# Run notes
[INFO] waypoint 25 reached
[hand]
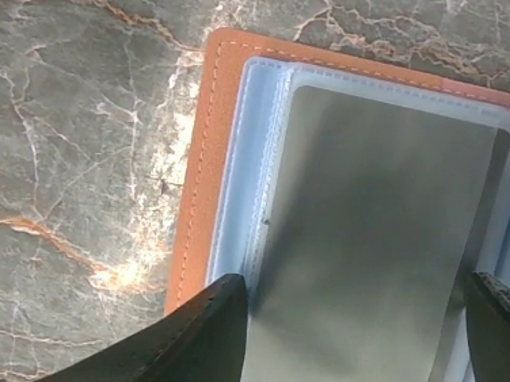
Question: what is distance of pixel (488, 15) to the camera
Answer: 14 centimetres

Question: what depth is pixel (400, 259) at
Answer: 14 centimetres

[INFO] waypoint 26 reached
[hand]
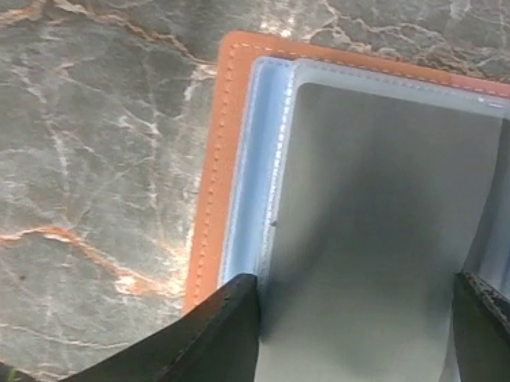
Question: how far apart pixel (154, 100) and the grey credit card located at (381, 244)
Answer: 7 centimetres

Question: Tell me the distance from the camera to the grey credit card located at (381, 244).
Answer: 14 centimetres

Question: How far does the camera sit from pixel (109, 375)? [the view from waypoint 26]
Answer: 9 centimetres

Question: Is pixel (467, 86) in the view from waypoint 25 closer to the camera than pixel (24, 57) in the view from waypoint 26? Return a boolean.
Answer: true

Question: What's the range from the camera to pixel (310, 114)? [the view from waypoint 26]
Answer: 14 centimetres

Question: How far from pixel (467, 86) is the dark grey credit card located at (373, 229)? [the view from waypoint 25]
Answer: 4 centimetres

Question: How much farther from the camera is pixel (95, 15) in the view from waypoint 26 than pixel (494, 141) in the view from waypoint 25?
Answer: 3 centimetres

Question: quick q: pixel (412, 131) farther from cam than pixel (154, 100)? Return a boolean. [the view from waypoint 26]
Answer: false

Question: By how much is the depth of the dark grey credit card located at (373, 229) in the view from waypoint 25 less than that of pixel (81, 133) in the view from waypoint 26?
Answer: 3 centimetres

